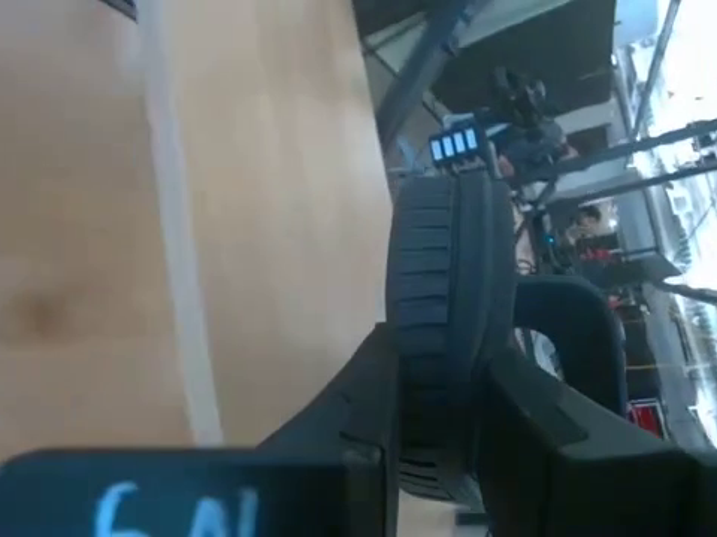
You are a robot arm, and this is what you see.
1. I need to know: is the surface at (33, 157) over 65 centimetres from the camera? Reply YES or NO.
NO
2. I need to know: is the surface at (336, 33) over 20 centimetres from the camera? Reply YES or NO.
YES
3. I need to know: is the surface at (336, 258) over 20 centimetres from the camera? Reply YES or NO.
YES
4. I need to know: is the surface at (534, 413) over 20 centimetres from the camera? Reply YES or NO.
NO
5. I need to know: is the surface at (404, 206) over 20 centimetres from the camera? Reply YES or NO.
NO
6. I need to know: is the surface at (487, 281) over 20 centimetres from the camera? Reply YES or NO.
NO
